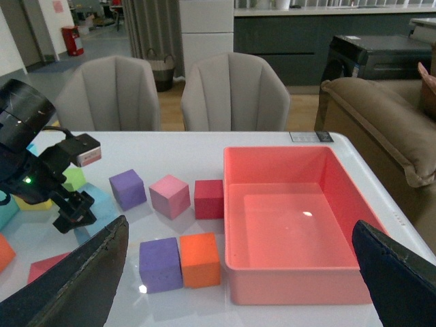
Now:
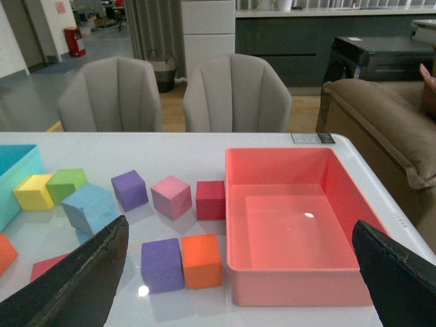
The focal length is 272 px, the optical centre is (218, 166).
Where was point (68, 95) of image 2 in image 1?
[66, 94]
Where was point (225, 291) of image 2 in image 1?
[223, 290]
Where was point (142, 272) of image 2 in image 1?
[140, 272]
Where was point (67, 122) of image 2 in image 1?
[65, 122]
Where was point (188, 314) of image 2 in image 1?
[186, 313]
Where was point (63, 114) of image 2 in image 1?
[61, 113]
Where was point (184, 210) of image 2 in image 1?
[182, 210]
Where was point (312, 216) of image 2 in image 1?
[310, 214]
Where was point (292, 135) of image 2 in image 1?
[291, 133]
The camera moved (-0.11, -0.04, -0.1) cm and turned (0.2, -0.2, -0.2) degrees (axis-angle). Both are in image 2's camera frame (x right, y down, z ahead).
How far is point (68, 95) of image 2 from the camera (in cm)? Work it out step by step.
In image 1: (66, 94)
Lens distortion: small
With the camera's turn undone = (66, 94) rotated by (-0.2, 0.2, 0.2) degrees = (68, 95)
Disparity in x = 68 − 68 = 0 px, too small to triangulate
Depth ≈ 112.3 cm
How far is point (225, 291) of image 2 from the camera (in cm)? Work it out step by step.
In image 1: (223, 290)
Lens distortion: small
With the camera's turn undone = (223, 290) rotated by (-0.2, 0.2, 0.2) degrees = (224, 291)
Disparity in x = 224 − 225 = -1 px, too small to triangulate
Depth ≈ 44.4 cm
